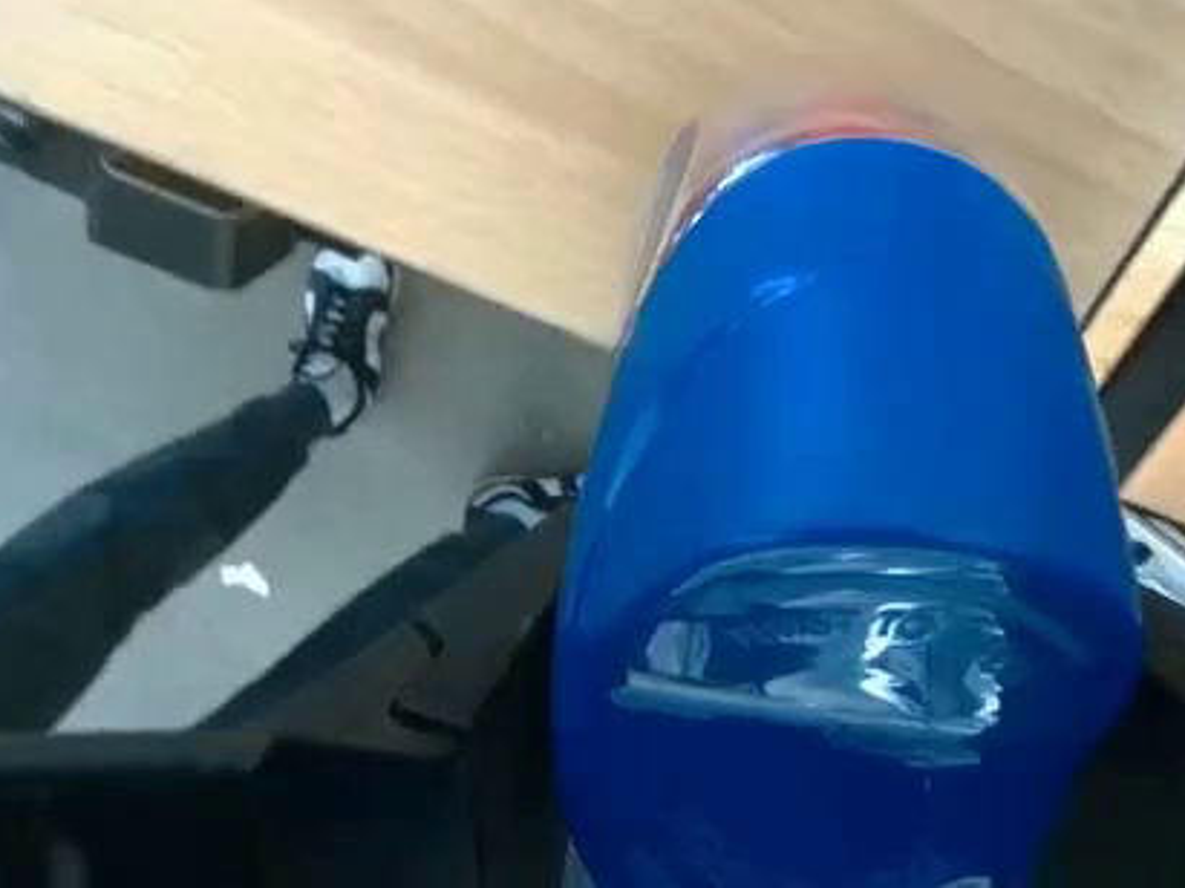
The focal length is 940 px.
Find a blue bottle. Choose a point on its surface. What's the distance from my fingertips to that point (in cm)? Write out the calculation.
Where the fingertips would meet: pixel (789, 536), depth ≈ 10.9 cm
Blue bottle: pixel (849, 618), depth ≈ 5.9 cm
Ahead = object depth − fingertip depth = 5.9 − 10.9 = -5.0 cm
Right of the fingertips ≈ -0.1 cm
Down from the fingertips ≈ -0.3 cm
Distance = √(ahead² + right² + down²) = √((-5.0)² + (-0.1)² + (-0.3)²) = 5.0 cm
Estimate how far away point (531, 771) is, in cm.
7.5
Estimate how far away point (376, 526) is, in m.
1.371
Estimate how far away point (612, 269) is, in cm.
15.1
